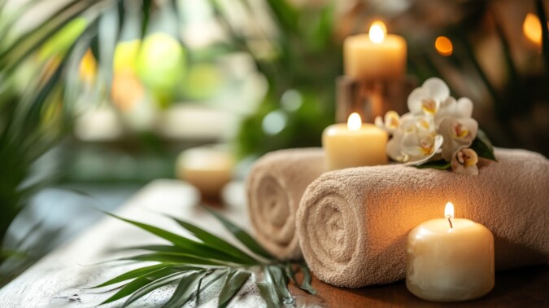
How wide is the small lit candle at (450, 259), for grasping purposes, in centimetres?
~7.0 cm
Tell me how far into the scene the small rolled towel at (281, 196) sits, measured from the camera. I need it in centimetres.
~99.7 cm
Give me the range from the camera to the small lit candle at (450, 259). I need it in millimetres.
~838 mm
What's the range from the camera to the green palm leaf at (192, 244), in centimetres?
~92.4 cm
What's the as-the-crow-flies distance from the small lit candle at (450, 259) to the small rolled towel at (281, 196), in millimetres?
~210 mm
